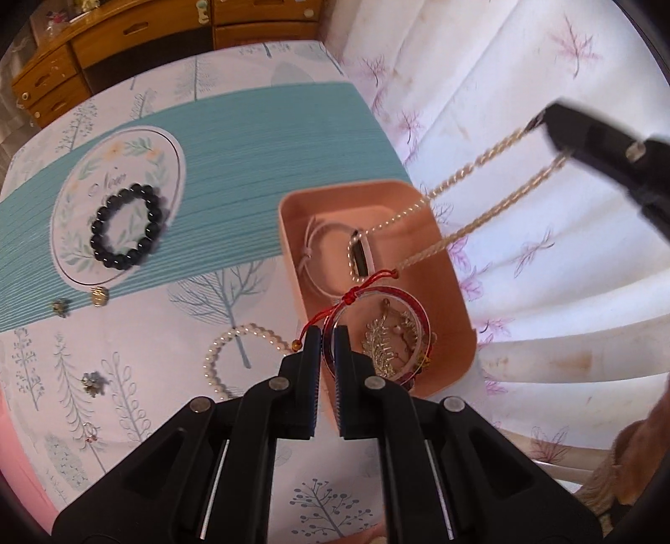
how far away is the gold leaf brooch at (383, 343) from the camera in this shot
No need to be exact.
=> approx. 209mm
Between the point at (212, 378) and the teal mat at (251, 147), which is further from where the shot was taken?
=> the teal mat at (251, 147)
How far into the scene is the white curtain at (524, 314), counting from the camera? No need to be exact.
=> approx. 254mm
